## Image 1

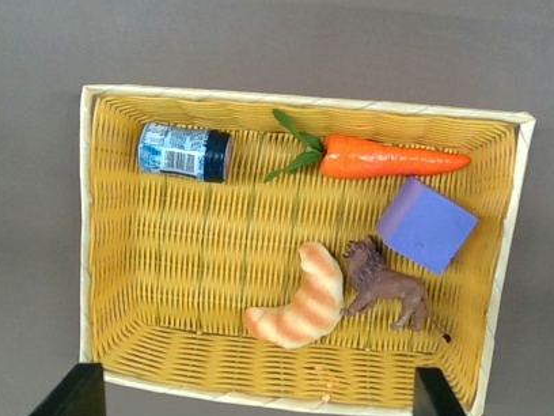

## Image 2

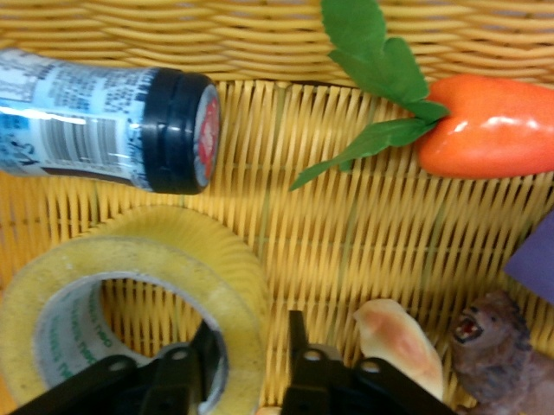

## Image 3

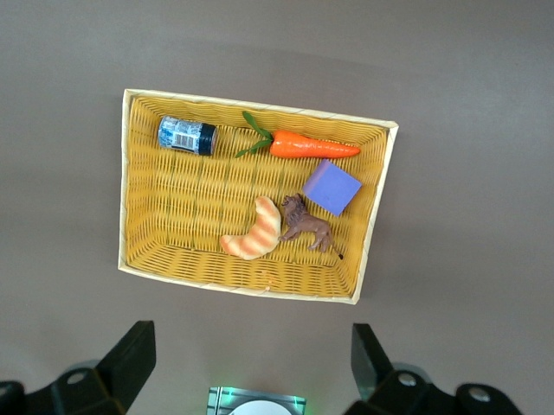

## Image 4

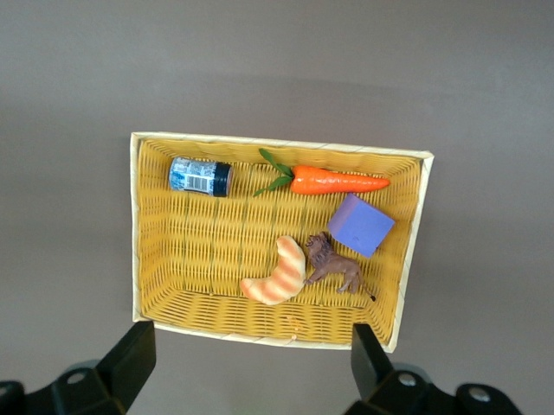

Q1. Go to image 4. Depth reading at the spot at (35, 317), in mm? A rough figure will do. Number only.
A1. 563

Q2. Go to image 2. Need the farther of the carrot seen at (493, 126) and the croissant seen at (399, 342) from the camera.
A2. croissant

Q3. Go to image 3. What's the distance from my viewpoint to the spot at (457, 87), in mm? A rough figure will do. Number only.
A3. 523

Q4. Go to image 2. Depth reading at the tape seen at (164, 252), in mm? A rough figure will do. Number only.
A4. 127

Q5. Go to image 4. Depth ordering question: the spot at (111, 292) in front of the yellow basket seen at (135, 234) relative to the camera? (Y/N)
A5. N

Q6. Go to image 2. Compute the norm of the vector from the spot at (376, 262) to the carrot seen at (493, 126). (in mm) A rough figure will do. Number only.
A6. 83

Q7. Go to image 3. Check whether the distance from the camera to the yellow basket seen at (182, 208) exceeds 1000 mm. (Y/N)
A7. N

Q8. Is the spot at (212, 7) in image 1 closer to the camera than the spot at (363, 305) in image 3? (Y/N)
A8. Y

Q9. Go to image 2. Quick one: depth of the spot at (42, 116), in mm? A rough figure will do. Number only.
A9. 112

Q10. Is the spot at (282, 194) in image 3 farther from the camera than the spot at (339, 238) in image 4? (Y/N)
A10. Y

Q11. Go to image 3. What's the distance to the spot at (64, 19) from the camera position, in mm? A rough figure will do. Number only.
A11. 499

